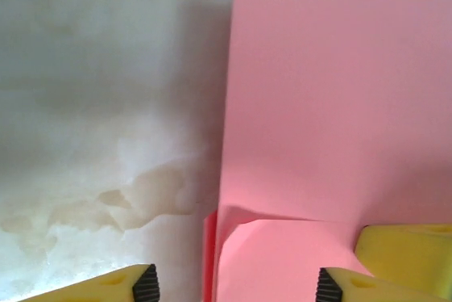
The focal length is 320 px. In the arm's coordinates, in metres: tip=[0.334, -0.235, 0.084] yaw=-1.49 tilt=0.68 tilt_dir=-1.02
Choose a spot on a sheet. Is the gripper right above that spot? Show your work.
Sheet: pixel (346, 106)
Going straight down, the gripper lands at: (151, 217)
Gap right in the image ≈ 0.065 m
Gap up in the image ≈ 0.051 m
Image right, in the arm's axes = (cos(yaw), sin(yaw)) = (cos(-1.49), sin(-1.49)) = (0.081, -0.997)
Image up, in the arm's axes = (-sin(yaw), cos(yaw)) = (0.997, 0.081)
Move = gap right × image right + gap up × image up = 0.065 × (0.081, -0.997) + 0.051 × (0.997, 0.081) = (0.056, -0.061) m
New position = tip + move = (0.334, -0.235) + (0.056, -0.061) = (0.390, -0.296) m
Distance to move = √(0.056² + (-0.061)²) = 0.083 m
Lined up (within 0.02 m)? 0.083 ≥ 0.02, so no
